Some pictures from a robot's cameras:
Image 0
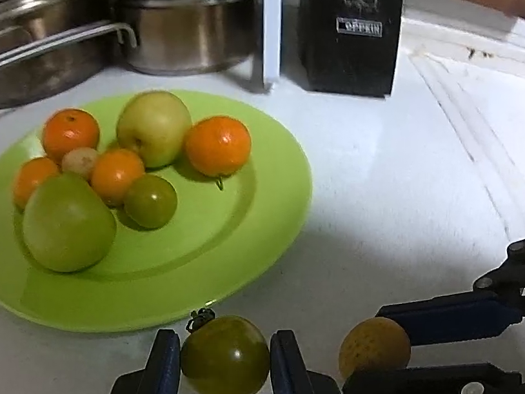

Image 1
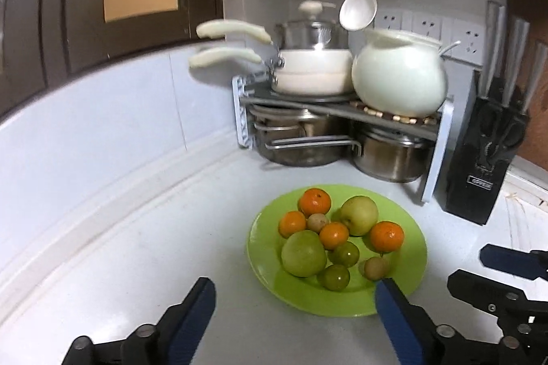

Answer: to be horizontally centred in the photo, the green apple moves left.
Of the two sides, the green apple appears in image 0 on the left.
